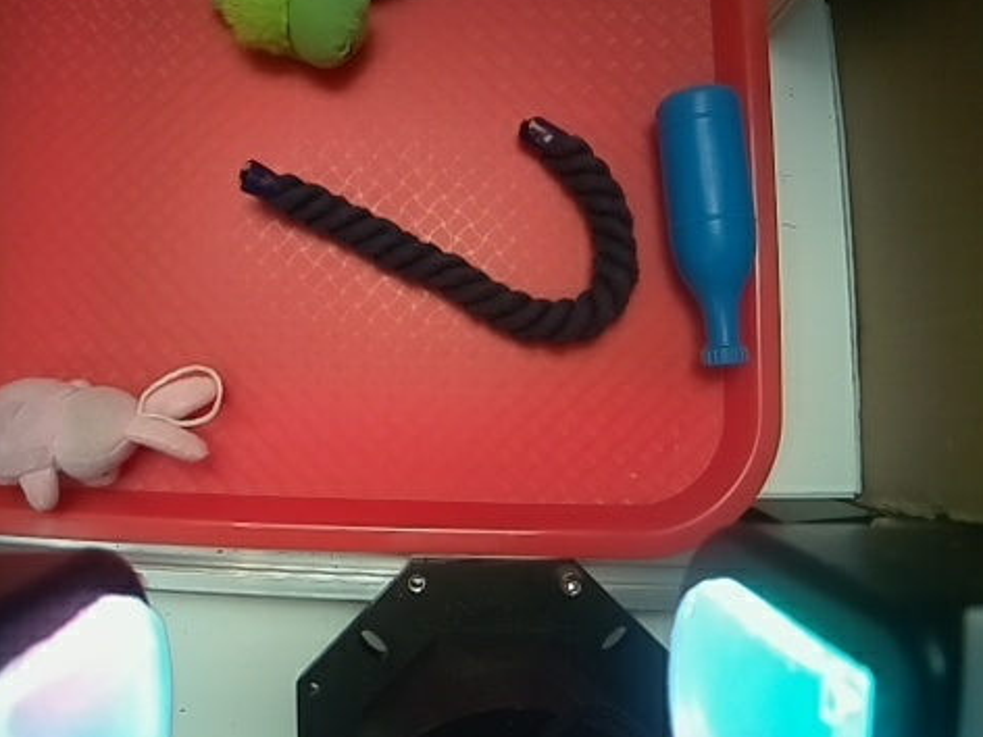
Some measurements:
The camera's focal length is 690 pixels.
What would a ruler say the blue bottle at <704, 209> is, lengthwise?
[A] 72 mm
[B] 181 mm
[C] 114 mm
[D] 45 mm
[C] 114 mm
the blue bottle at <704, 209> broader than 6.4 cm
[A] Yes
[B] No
[B] No
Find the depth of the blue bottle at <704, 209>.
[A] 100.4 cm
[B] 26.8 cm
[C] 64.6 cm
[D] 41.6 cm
[B] 26.8 cm
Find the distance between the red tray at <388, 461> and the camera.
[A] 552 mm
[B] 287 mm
[B] 287 mm
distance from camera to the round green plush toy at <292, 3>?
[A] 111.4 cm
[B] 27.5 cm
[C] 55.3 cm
[B] 27.5 cm
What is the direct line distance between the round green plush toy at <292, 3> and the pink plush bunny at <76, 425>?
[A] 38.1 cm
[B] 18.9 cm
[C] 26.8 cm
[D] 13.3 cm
[B] 18.9 cm
